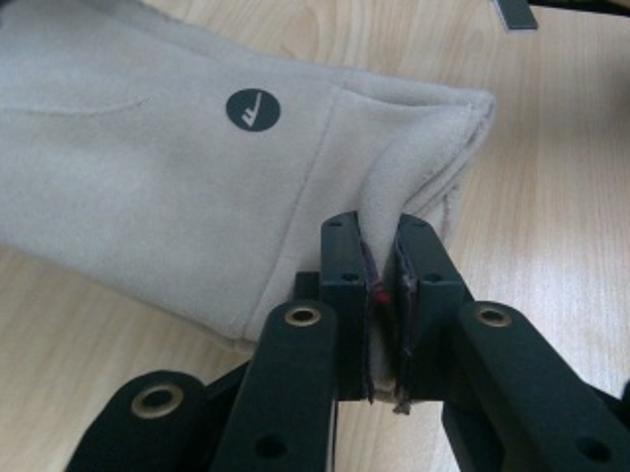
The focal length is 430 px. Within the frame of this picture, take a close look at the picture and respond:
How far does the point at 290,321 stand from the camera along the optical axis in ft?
0.233

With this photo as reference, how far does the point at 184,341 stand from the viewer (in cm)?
19.4

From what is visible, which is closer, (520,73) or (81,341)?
(81,341)

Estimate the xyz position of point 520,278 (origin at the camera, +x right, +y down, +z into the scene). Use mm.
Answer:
(97, 20, 197)

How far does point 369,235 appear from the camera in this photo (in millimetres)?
100

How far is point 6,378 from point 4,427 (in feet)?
0.070

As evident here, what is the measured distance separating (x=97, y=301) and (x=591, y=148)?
0.902ft

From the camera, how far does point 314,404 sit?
0.176 feet

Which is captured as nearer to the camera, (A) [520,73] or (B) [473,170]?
(B) [473,170]

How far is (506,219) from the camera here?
215mm

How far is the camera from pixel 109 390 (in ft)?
0.605

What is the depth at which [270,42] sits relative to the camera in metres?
0.309

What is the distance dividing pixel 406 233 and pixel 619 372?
5.55 inches

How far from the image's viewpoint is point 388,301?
89 millimetres

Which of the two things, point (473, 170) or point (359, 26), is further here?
point (359, 26)

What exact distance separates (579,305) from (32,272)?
264mm

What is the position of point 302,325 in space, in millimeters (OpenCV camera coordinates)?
(-2, 15, 69)
